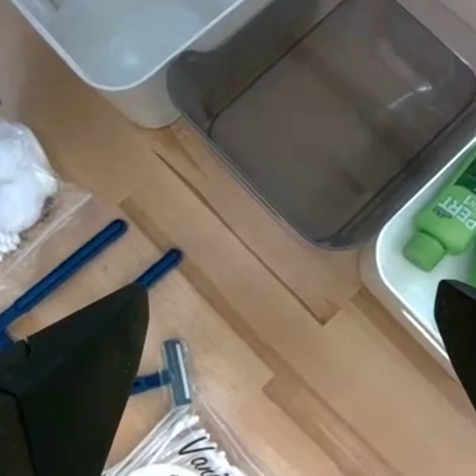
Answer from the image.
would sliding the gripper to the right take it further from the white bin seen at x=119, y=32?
yes

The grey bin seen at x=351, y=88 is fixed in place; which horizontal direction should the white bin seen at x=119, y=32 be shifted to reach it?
right

